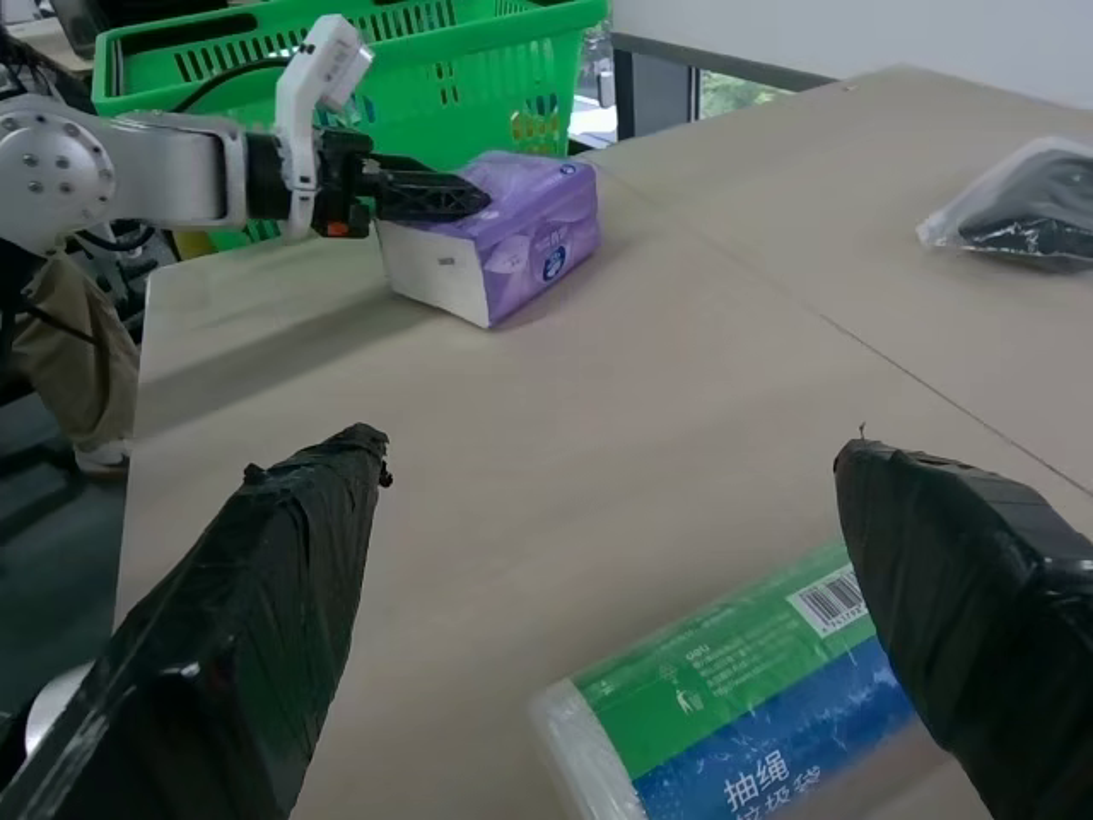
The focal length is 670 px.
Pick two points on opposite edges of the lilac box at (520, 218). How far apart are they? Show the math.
Physical span ≈ 14.8 cm
Edges: (406, 295), (593, 170)
Span in the image = √((593 - 406)² + (295 - 170)²) = 225 px
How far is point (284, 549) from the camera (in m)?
0.068
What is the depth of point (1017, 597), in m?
0.062
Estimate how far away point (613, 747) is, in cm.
17.2
